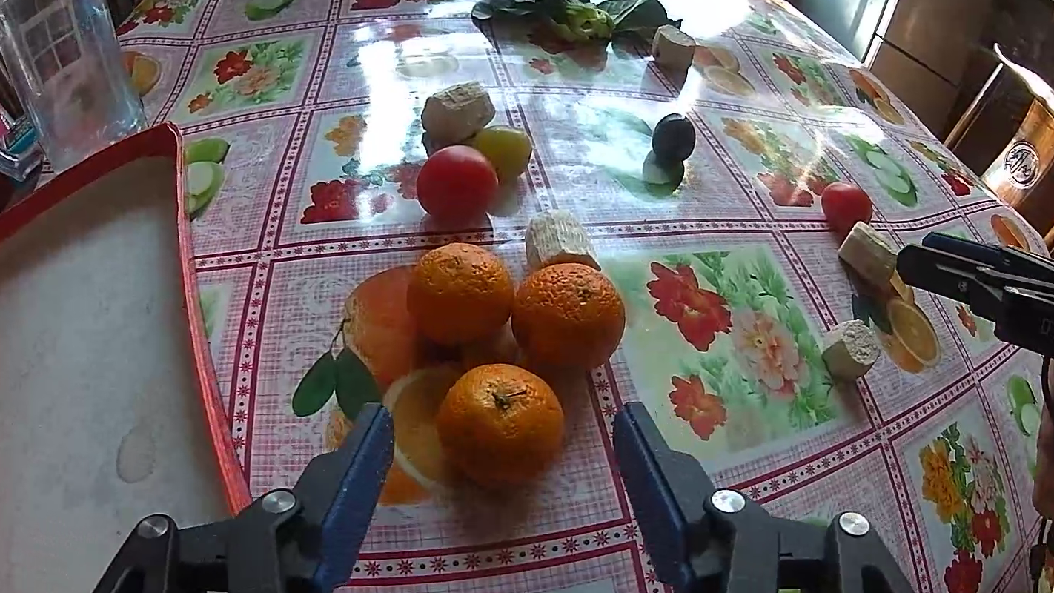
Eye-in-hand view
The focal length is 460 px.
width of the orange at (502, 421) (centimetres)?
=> roughly 3.3 cm
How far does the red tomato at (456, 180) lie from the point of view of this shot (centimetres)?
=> roughly 17.5 cm
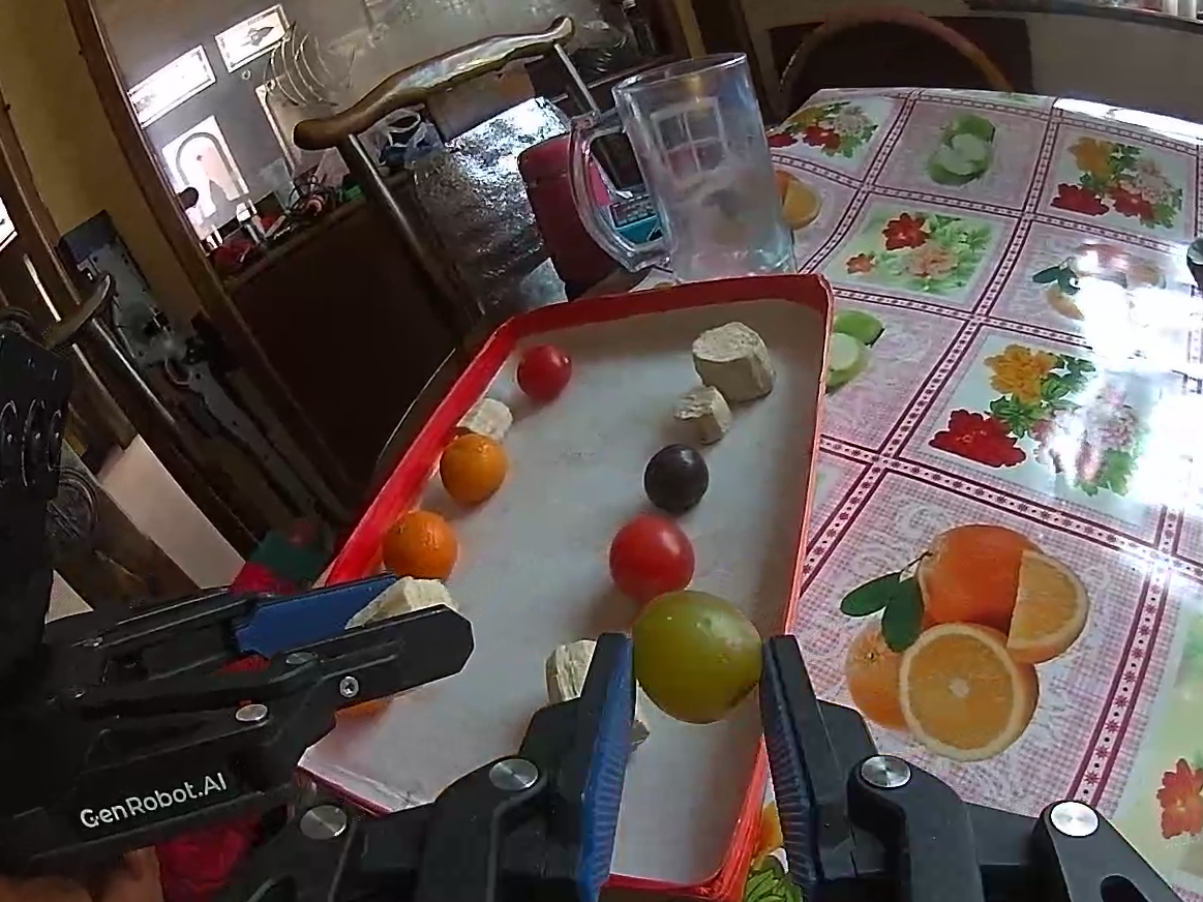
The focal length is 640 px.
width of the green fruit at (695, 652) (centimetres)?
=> roughly 2.6 cm
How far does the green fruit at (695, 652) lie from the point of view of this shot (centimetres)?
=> roughly 11.6 cm
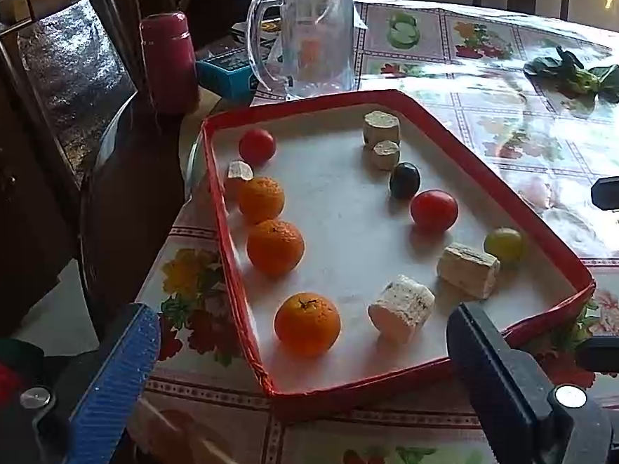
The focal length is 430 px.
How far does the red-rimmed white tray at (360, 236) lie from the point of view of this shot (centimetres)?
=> roughly 30.3 cm
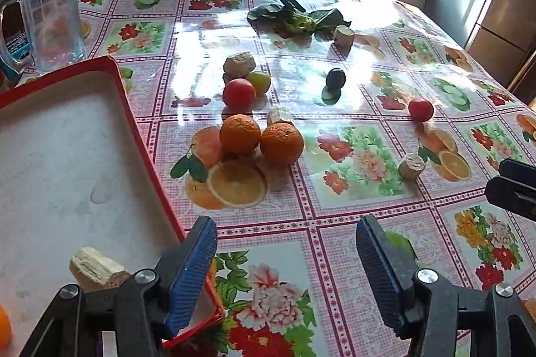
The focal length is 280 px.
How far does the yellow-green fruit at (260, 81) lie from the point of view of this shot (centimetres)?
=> roughly 29.1 cm
